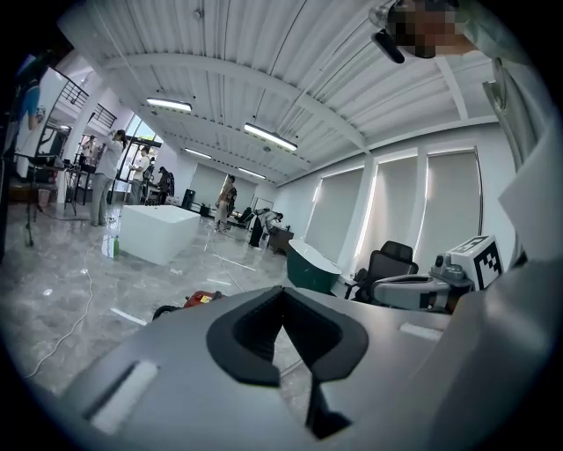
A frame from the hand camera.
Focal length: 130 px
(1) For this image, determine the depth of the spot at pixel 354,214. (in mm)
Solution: 2248 millimetres
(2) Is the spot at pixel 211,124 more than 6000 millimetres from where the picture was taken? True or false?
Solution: false
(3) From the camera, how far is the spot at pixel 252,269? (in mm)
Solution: 2317 millimetres
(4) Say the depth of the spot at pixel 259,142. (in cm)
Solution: 327.9 centimetres
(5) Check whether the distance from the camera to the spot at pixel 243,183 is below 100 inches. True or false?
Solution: false
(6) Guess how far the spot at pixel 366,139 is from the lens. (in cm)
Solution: 198.4 centimetres
